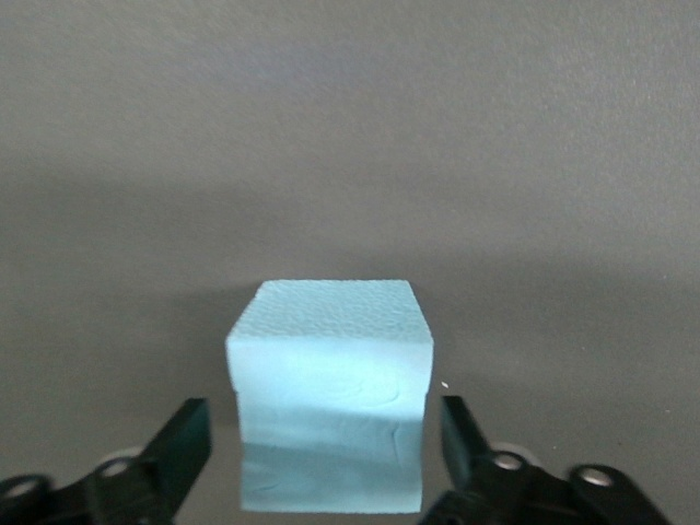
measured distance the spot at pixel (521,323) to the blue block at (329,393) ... 10 cm.
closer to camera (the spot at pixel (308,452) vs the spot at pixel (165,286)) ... The spot at pixel (308,452).
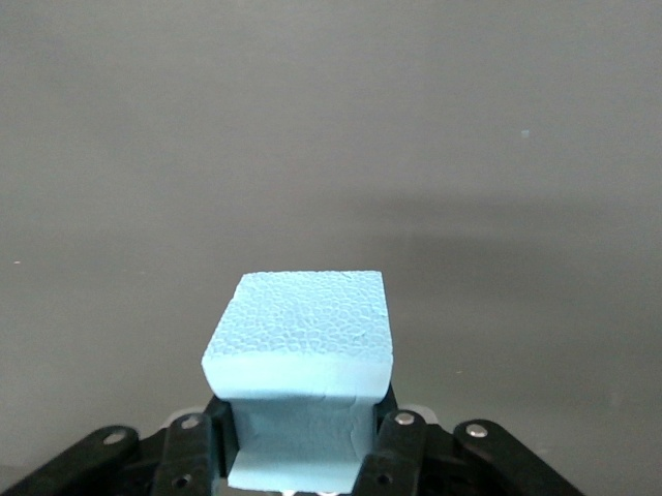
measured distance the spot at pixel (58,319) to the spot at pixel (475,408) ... 68 cm.
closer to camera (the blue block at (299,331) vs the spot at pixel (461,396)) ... The blue block at (299,331).
